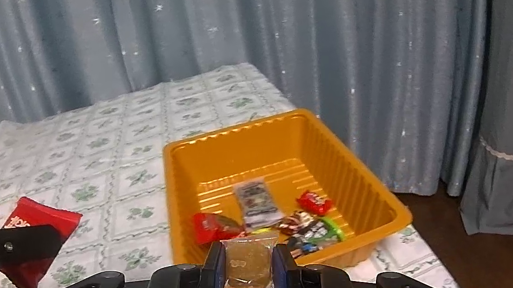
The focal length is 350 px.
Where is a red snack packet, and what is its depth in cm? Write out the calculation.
Pixel: (312, 202)
Edges: (300, 197), (328, 210)
Apparent size = sqrt((328 - 300)**2 + (210 - 197)**2) = 31 px
Real size ~ 3.7 cm
Depth = focal length * real size / apparent size = 350 * 3.7 / 31 = 41.8 cm
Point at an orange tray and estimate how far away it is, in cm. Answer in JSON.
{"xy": [292, 150], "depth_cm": 50.8}
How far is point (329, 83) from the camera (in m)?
1.078
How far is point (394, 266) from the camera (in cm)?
32.3
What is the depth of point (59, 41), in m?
0.855
